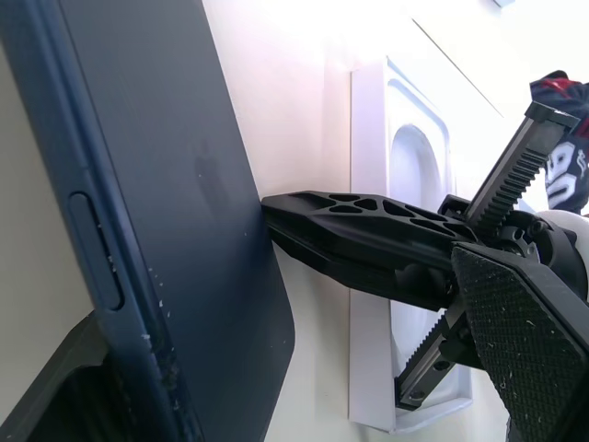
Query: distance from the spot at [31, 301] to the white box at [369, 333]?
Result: 129 millimetres
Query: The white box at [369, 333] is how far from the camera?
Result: 164 millimetres
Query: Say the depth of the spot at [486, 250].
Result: 89 millimetres
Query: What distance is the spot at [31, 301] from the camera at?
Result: 81 millimetres
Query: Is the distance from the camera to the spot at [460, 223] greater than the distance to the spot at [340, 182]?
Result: No
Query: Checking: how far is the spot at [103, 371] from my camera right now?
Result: 58 millimetres
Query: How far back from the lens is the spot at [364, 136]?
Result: 189 millimetres
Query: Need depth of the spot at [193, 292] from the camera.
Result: 70 millimetres
